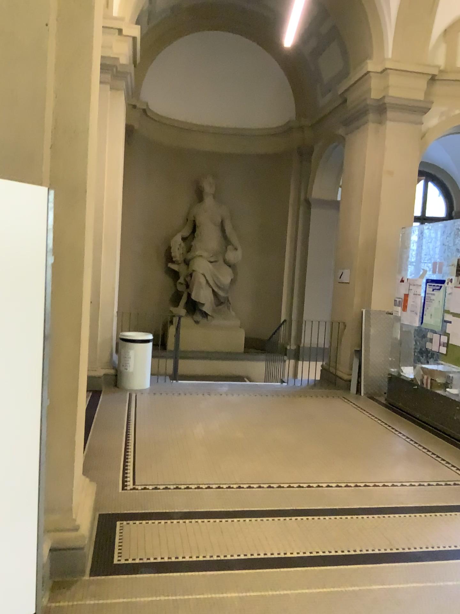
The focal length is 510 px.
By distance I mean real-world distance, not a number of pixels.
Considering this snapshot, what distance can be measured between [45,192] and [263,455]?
329 centimetres

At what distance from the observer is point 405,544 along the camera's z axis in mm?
3221

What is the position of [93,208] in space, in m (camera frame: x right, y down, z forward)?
(-0.79, -0.54, 2.99)

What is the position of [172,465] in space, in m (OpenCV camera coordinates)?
(-0.47, 1.37, 4.25)

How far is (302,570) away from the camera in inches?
113

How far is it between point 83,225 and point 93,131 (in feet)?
1.72

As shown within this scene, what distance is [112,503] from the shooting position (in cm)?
352

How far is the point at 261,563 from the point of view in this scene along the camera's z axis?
9.53 feet

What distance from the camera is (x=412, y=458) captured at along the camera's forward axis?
474cm

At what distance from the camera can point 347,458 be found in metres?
4.63

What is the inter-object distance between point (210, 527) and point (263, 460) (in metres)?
1.26

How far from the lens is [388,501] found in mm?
3809

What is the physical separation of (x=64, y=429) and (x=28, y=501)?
0.69m

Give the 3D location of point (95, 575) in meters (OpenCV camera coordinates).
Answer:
(-0.70, 1.45, 2.70)

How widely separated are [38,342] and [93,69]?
1512mm

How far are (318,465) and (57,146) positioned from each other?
3310 mm

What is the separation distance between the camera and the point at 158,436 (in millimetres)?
4949

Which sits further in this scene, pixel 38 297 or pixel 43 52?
pixel 43 52

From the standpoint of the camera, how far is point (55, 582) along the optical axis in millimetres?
2568
